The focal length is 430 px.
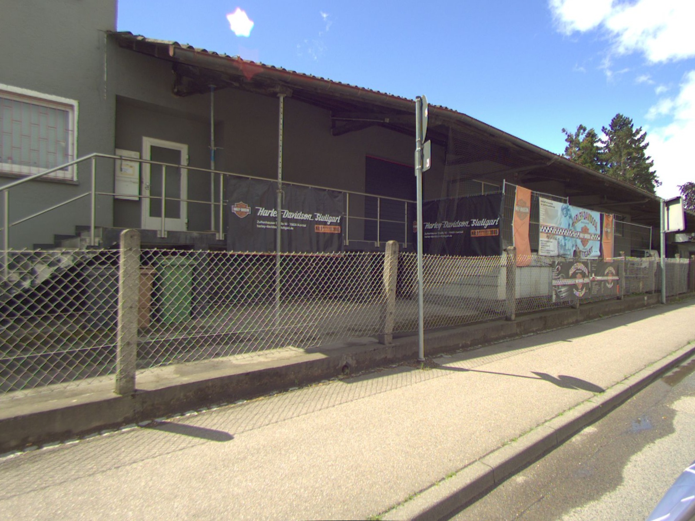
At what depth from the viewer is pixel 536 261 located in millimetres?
10399

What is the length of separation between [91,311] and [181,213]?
3.52 m

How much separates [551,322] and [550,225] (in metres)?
3.46

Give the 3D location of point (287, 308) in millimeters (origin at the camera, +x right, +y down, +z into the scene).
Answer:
(-1209, 947, 8786)

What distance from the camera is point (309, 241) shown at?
8.95 meters

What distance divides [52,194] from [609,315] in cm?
1192

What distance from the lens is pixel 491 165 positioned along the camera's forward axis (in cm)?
1668

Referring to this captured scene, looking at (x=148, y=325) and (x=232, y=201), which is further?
(x=232, y=201)

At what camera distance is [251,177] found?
8148 millimetres

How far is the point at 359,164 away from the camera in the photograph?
12.1 meters

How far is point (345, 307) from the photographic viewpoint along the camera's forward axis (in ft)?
30.3

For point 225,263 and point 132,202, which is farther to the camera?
point 225,263

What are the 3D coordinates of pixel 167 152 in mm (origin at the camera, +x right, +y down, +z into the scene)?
(-4436, -2570, 10680)

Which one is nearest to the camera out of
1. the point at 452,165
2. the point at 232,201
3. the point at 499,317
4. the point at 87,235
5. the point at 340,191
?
the point at 87,235

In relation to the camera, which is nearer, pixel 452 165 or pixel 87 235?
pixel 87 235

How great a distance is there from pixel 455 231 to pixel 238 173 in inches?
202

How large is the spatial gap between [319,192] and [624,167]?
66.8 metres

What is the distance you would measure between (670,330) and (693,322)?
70.8 inches

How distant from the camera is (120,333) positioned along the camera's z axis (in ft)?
20.2

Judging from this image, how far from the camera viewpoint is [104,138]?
7993mm

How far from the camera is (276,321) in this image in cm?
750

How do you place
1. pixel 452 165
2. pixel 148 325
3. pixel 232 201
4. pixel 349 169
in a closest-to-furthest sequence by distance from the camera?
pixel 148 325 → pixel 232 201 → pixel 349 169 → pixel 452 165

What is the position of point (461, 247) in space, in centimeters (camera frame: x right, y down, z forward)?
(265, -30, 1005)
